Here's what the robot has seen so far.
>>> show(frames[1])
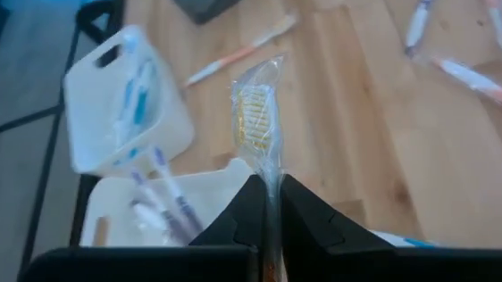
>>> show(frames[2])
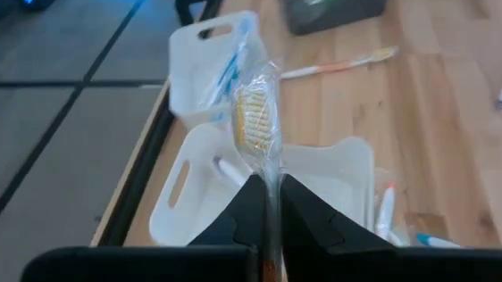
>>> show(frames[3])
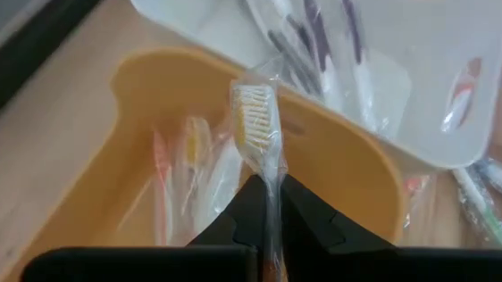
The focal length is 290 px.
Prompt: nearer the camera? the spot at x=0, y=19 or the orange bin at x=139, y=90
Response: The orange bin at x=139, y=90.

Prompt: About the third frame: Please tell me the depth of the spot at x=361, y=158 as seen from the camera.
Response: Roughly 13.5 cm.

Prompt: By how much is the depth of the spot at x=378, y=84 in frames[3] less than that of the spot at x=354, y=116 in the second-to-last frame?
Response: 16.1 cm.

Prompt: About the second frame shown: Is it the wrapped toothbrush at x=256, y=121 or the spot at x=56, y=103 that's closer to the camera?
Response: The wrapped toothbrush at x=256, y=121.

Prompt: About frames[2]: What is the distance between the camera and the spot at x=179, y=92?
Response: Roughly 39.8 cm.

